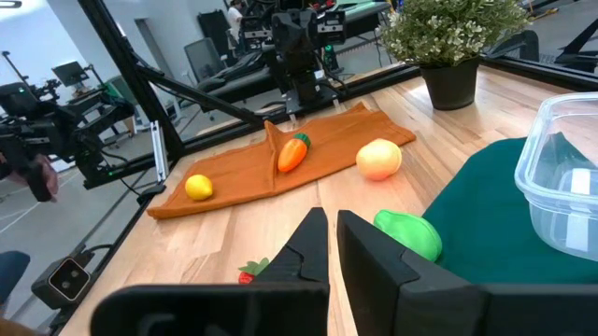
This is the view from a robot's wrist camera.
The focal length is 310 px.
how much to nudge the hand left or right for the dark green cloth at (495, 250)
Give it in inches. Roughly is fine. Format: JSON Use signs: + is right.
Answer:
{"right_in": 6}
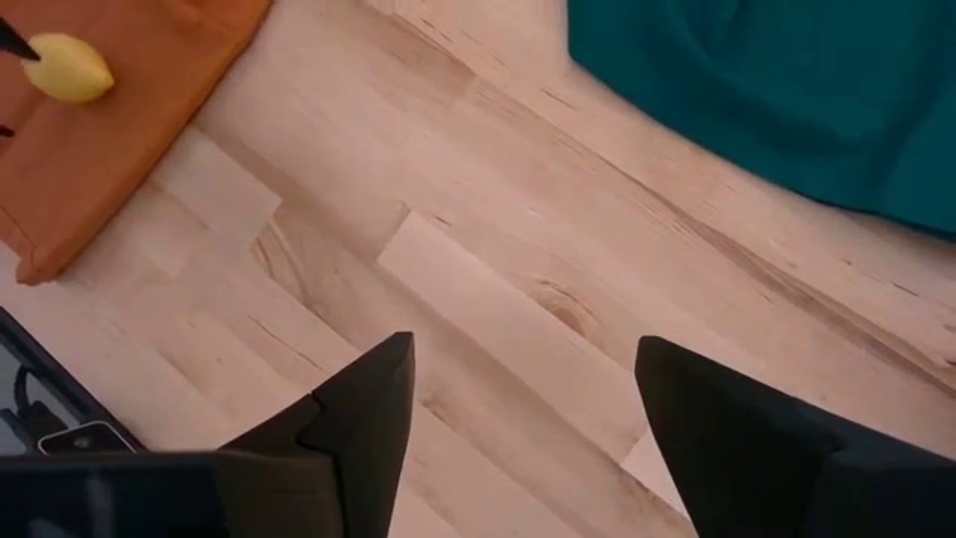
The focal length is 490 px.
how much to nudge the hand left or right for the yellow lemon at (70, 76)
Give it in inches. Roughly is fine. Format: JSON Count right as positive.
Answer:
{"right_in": -11}
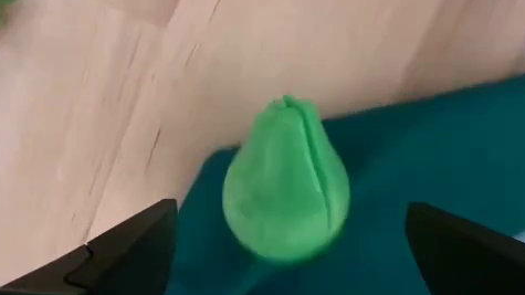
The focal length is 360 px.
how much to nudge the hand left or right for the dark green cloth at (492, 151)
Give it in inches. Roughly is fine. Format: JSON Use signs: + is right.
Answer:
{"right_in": 4}
